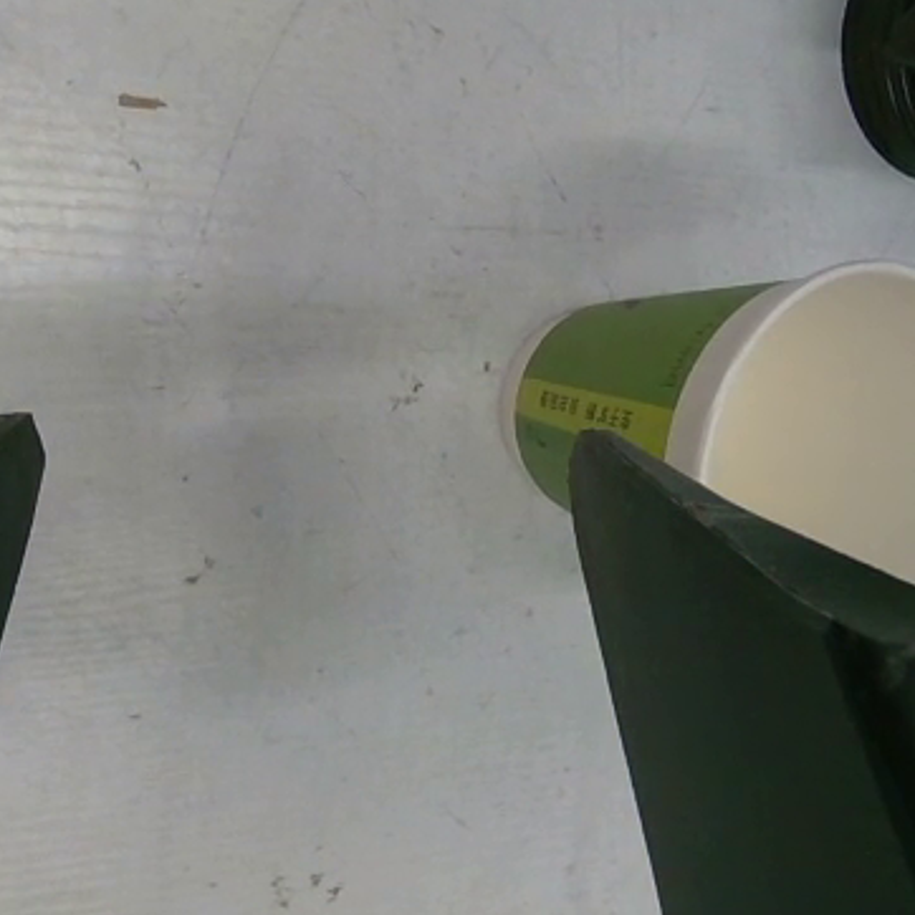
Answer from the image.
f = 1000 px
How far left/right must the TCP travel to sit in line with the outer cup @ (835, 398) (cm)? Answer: Right: 13.0 cm
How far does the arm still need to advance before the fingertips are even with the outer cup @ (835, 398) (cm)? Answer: 6.4 cm
